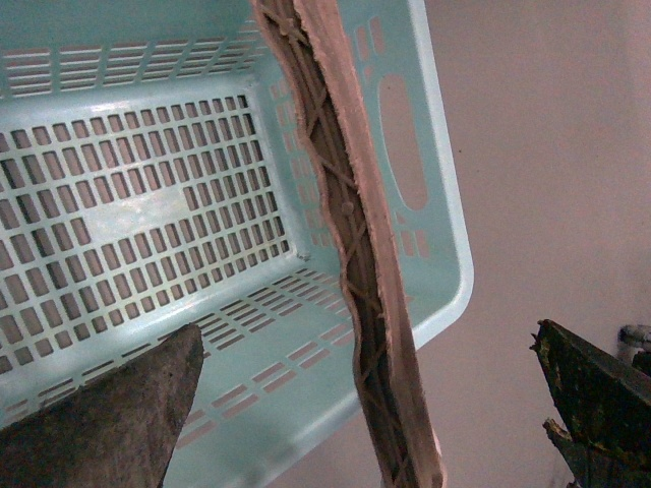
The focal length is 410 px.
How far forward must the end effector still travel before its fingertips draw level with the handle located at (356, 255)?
0.9 centimetres.
